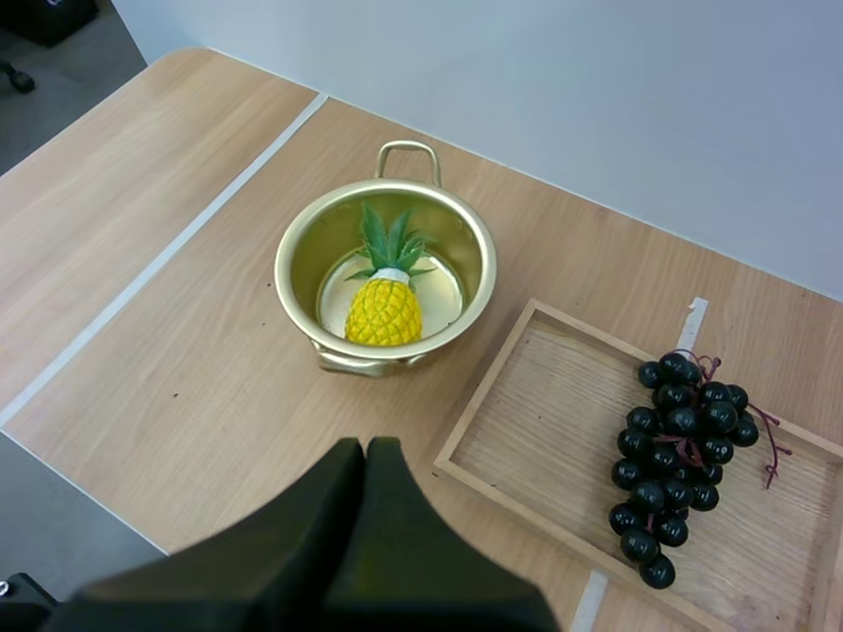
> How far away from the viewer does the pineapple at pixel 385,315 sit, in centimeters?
around 37.7 cm
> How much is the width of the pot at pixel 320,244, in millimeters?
around 164 mm
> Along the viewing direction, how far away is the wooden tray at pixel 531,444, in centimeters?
around 37.9 cm
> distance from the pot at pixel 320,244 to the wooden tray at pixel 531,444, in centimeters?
around 23.3 cm
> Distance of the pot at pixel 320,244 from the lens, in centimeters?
around 42.8 cm
